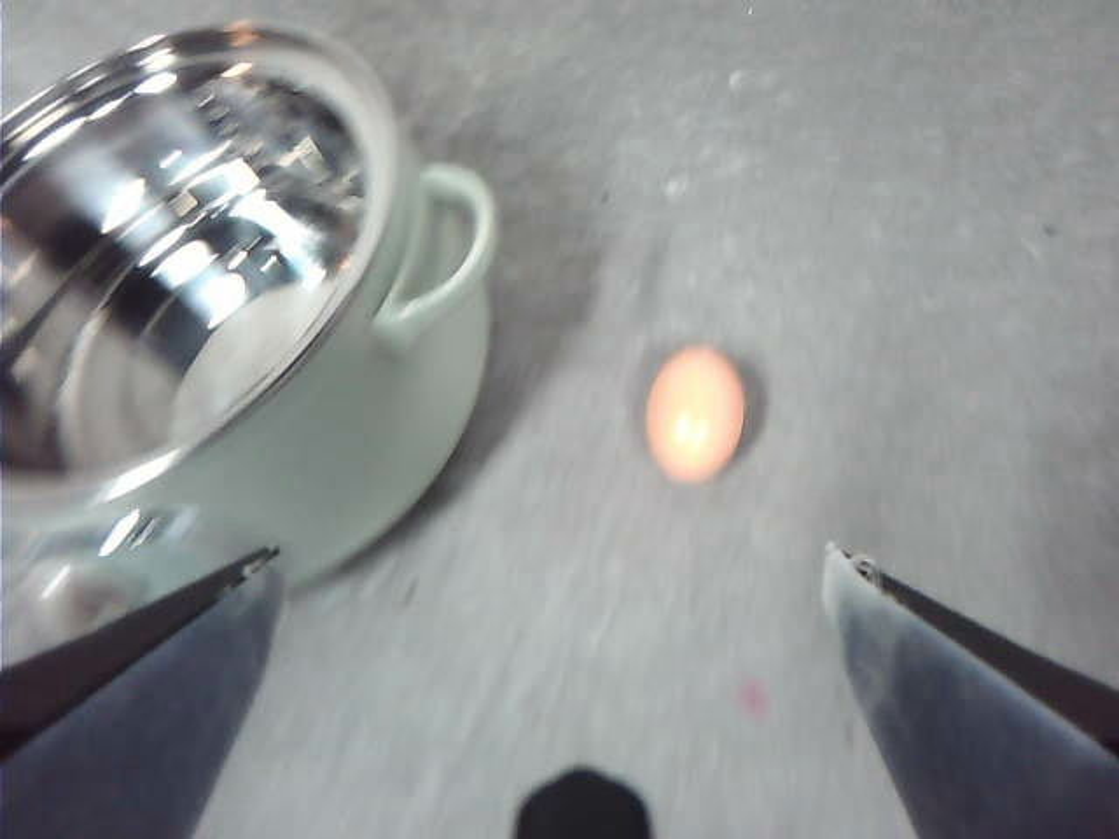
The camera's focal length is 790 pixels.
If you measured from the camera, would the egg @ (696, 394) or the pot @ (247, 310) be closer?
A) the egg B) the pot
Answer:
A) the egg
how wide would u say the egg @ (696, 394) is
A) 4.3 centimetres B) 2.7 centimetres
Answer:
A) 4.3 centimetres
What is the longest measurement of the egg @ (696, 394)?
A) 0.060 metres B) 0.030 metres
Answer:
A) 0.060 metres
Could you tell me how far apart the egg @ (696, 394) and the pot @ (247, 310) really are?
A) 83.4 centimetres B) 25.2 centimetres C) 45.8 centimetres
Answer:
B) 25.2 centimetres
